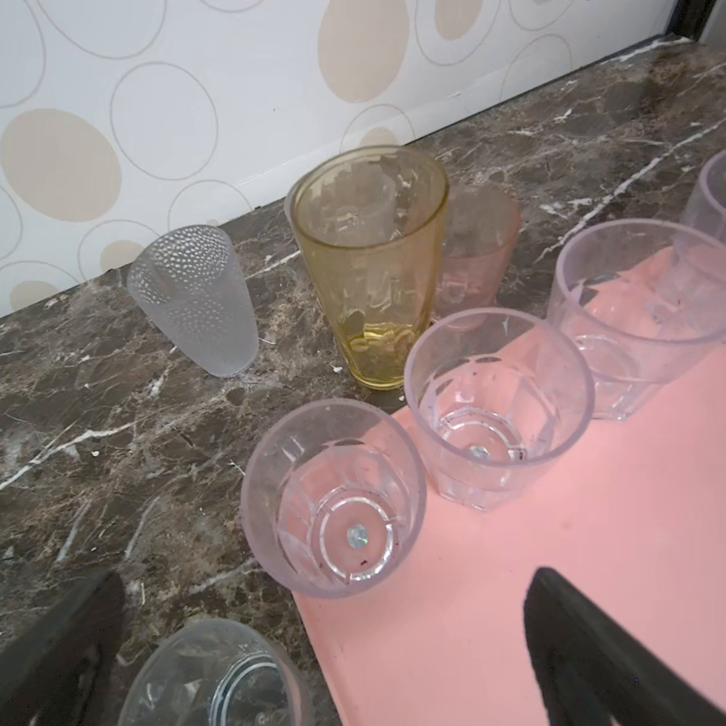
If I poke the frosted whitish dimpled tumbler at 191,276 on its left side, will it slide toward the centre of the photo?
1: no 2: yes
2

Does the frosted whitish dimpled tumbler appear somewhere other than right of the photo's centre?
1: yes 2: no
1

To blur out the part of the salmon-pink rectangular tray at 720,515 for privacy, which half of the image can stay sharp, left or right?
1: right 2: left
2

